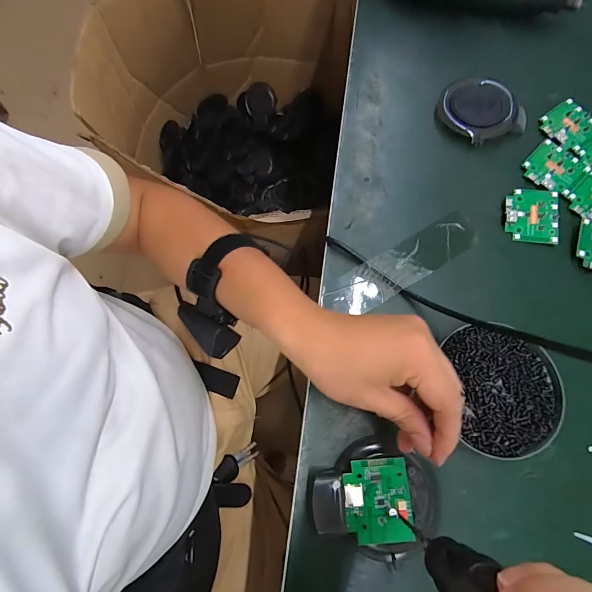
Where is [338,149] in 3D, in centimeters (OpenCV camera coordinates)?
(4.9, -17.0, 38.5)

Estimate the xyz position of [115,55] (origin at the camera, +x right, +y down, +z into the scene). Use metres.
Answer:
(-0.343, -0.456, 0.633)

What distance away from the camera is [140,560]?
295 millimetres

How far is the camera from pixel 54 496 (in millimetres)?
213

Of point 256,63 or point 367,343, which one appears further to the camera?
point 256,63

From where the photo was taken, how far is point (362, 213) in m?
0.359

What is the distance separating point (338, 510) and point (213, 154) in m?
0.905

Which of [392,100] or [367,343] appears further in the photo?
[392,100]

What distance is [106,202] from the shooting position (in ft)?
0.942

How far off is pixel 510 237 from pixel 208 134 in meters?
0.795

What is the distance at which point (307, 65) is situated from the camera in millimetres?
827

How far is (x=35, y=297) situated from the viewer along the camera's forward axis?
0.719 ft

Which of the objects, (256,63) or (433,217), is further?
(256,63)

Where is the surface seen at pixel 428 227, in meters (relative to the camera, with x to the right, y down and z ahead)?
(0.141, -0.073, 0.355)

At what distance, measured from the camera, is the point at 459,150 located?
0.384 metres

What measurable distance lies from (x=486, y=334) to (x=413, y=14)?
435mm

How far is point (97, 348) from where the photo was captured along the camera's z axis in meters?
0.258

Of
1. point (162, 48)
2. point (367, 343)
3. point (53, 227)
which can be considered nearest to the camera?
point (367, 343)

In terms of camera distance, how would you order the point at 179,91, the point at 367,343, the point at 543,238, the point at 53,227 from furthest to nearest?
the point at 179,91
the point at 543,238
the point at 53,227
the point at 367,343

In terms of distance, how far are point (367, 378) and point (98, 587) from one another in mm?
265

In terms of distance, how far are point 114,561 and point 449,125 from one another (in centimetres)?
53.5

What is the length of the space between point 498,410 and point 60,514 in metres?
0.338

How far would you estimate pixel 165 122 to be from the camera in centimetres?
83.9
